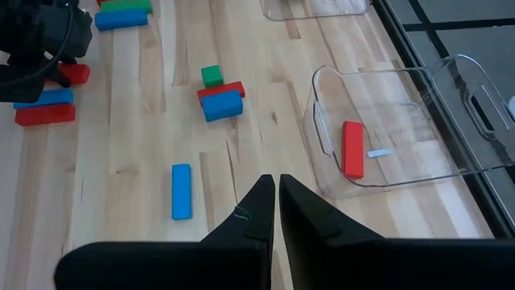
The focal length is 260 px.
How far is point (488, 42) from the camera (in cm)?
176.8
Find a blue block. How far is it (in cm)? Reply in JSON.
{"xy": [222, 105], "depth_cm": 40.1}
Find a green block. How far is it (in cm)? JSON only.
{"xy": [212, 73], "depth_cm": 42.3}
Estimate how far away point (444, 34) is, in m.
1.78
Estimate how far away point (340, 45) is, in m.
0.51
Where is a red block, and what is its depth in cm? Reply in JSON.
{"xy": [352, 150], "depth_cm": 39.5}
